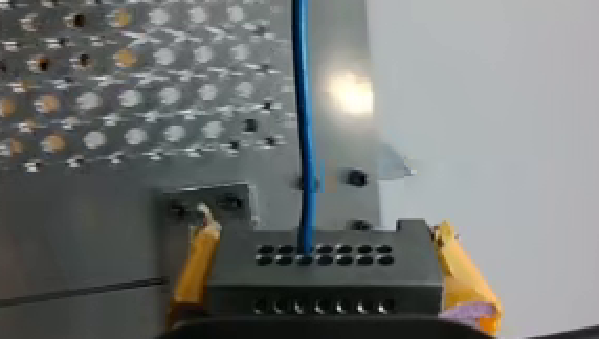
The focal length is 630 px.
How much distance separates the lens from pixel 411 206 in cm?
40.5

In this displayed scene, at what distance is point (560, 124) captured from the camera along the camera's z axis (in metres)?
0.415

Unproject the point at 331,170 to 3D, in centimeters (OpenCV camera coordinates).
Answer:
(1.8, 0.1, 35.5)

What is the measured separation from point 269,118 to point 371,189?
7.3 cm

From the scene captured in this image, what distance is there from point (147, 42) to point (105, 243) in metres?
0.107

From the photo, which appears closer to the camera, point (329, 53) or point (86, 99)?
point (86, 99)

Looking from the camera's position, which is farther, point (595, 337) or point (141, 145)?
point (595, 337)

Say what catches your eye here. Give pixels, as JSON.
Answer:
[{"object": "connector", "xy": [325, 279]}]

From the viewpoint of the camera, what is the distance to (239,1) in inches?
12.97

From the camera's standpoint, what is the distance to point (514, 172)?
0.416m

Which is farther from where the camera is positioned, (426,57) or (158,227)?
(426,57)

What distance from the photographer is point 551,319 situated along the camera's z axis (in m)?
0.448

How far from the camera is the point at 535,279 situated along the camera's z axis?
0.438 metres

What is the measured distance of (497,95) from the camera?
40.1 centimetres

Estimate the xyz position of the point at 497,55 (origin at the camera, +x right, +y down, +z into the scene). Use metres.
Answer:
(0.125, -0.072, 0.395)

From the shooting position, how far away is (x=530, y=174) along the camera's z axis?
16.47 inches

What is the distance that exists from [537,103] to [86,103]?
27.7 cm

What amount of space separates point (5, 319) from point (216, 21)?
0.617 ft
